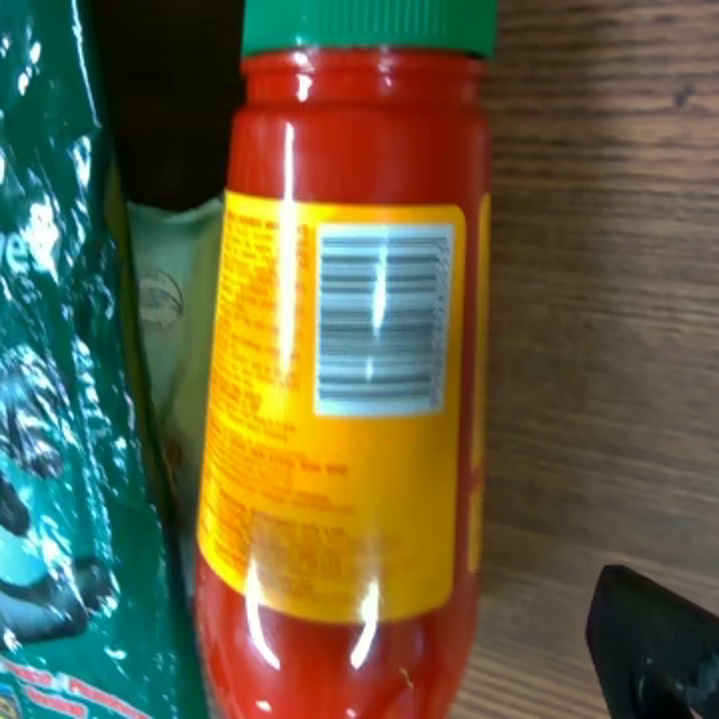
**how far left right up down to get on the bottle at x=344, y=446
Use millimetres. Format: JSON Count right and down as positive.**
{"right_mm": 11, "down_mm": -14}

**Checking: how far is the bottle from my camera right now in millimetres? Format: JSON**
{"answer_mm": 106}

